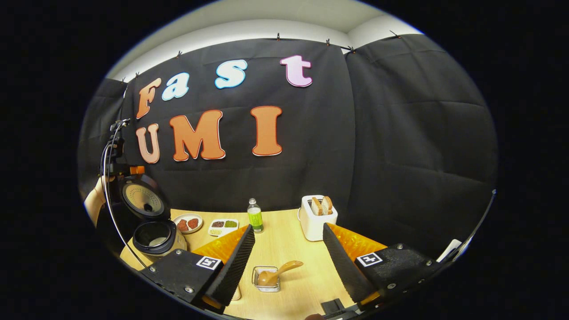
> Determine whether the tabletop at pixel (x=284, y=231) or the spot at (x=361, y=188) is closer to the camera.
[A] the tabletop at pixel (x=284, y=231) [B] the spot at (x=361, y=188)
A
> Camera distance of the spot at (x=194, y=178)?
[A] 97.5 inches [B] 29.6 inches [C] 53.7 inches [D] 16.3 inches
B
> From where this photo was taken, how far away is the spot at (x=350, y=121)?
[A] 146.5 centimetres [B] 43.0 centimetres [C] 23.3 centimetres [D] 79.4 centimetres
D
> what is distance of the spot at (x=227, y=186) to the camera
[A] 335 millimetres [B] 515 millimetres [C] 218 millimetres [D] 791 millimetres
D
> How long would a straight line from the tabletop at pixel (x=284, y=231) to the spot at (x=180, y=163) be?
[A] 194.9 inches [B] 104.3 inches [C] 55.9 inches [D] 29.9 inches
D
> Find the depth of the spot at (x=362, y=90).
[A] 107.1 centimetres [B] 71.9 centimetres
B
